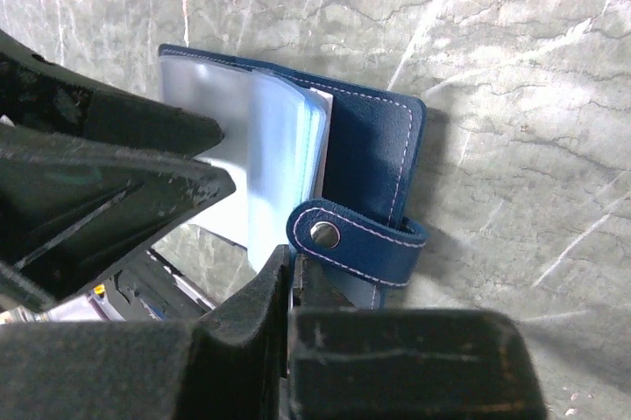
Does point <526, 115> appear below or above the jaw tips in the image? above
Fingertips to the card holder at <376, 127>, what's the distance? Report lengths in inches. ~2.3 inches
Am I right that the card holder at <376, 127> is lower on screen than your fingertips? no
